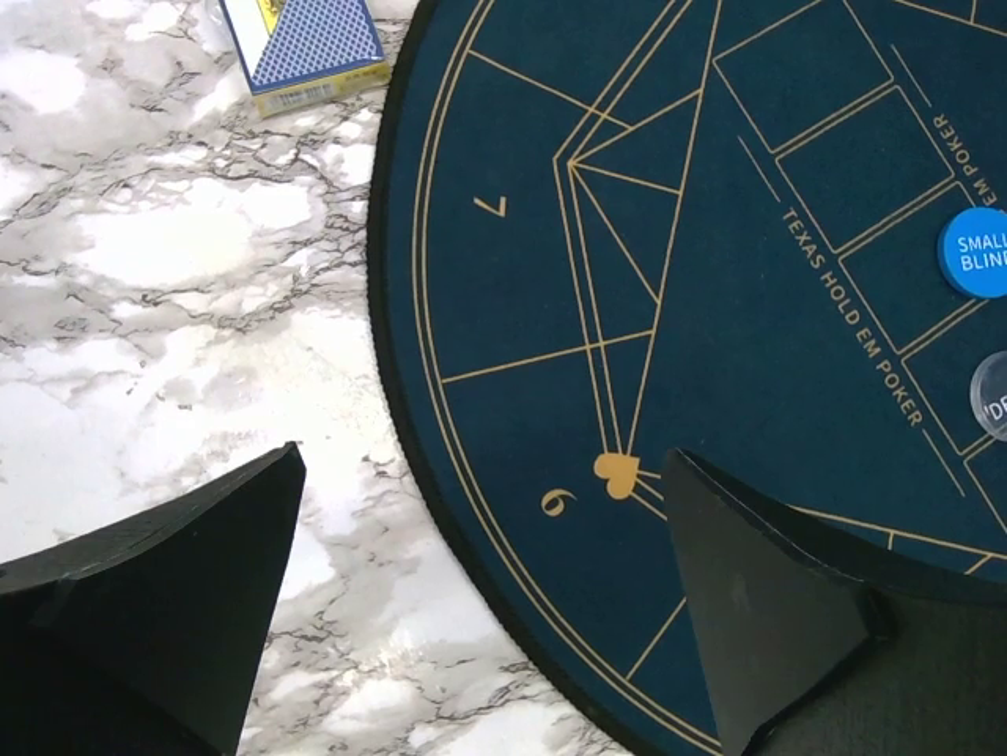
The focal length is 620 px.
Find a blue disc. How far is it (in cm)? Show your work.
Location: (973, 240)
Edge pixels: (972, 208), (972, 295)
Size in the image = 295 - 208 = 87 px
Actual size: about 4.8 cm
Depth = focal length * actual size / size in the image = 620 * 4.8 / 87 = 34.2 cm
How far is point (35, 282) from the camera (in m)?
0.28
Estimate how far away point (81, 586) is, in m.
0.07
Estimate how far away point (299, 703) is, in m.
0.28
